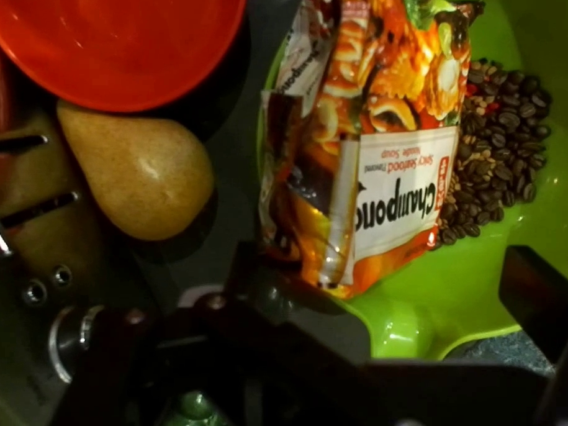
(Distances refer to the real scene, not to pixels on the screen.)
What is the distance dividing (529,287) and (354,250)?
0.213 feet

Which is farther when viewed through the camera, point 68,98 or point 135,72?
point 135,72

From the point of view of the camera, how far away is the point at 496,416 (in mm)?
81

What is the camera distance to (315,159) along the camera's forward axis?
0.502 feet

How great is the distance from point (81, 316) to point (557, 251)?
0.814ft

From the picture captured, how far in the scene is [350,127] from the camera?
15.3 cm

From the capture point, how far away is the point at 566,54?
23.7 centimetres

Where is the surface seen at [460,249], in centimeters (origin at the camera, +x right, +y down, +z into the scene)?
(11.1, 2.3, 28.1)

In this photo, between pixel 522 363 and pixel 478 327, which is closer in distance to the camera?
pixel 478 327

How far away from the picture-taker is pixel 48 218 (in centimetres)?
22.7

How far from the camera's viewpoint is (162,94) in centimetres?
25.0

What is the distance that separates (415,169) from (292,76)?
0.080 meters

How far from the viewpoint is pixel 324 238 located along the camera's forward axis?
0.522 feet

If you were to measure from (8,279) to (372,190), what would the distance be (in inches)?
6.20

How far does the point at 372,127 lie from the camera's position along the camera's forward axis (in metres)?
0.174

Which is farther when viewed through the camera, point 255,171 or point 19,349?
point 255,171

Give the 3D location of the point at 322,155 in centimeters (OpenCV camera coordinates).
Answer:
(1.3, -1.9, 15.2)

